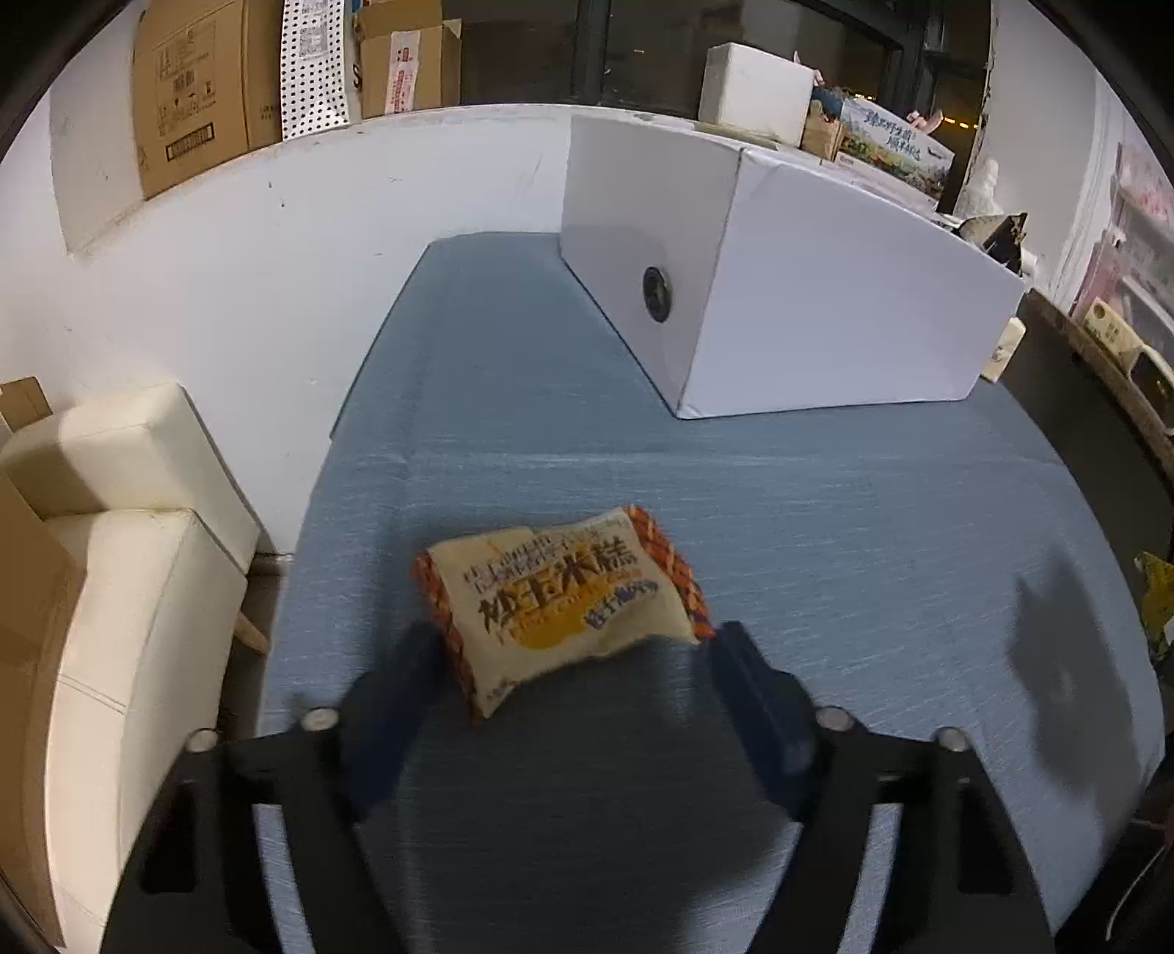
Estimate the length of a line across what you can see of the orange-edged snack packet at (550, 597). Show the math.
Physical size ≈ 6.7 cm
Endpoints: (443, 637), (675, 552)
Apparent size = √((675 − 443)² + (637 − 552)²) = 247 px
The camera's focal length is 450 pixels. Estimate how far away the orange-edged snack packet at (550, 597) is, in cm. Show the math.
Distance from the camera = focal length × physical size ÷ apparent size = 450 × 6.7 ÷ 247 = 12.2 cm
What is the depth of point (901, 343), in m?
0.186
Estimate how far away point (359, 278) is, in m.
0.369
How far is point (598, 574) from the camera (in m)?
0.119
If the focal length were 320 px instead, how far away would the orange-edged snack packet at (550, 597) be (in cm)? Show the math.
Distance from the camera = focal length × physical size ÷ apparent size = 320 × 6.7 ÷ 247 = 8.7 cm
